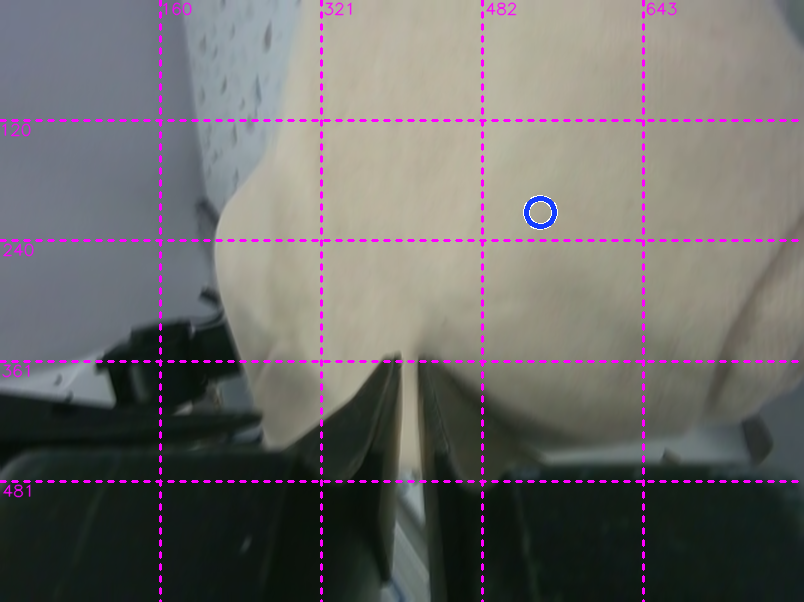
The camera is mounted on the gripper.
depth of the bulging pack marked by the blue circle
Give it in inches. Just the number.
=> 4
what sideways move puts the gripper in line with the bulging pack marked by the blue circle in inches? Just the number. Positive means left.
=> -1
